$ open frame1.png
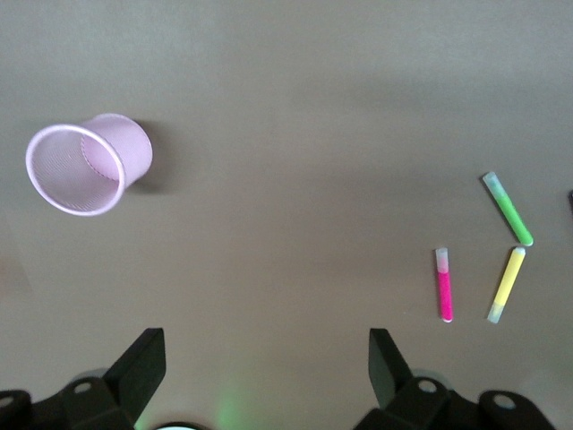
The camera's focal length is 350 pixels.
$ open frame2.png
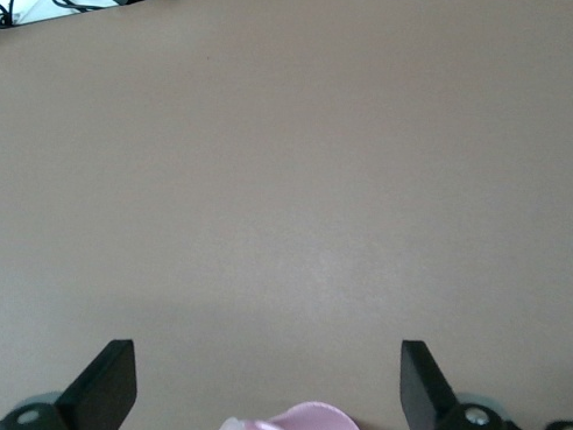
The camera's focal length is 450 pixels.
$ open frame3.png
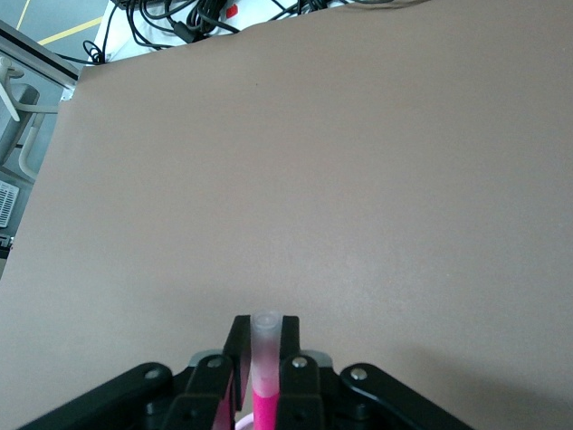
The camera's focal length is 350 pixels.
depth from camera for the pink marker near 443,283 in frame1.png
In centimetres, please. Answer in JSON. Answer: {"estimate_cm": 51.0}
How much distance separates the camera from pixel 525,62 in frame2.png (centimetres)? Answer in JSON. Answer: {"estimate_cm": 33.6}
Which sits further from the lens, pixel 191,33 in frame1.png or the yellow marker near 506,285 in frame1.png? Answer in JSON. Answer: {"estimate": "yellow marker near 506,285 in frame1.png"}
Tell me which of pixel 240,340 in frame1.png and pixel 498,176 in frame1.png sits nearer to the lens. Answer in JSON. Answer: {"estimate": "pixel 498,176 in frame1.png"}
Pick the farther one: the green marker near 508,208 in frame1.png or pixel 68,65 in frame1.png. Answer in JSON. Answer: {"estimate": "green marker near 508,208 in frame1.png"}
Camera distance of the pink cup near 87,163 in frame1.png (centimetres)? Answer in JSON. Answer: {"estimate_cm": 41.4}
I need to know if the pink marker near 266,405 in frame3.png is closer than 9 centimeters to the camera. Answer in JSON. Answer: {"estimate": false}
